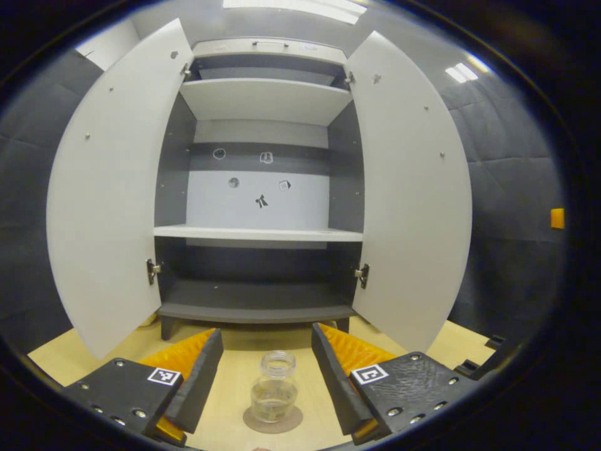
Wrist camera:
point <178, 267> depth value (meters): 0.527
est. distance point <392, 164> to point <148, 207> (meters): 0.508
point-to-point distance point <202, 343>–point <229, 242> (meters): 0.566
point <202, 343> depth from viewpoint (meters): 0.104
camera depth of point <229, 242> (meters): 0.641
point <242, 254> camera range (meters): 0.656
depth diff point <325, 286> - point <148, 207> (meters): 0.325
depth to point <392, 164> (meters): 0.355
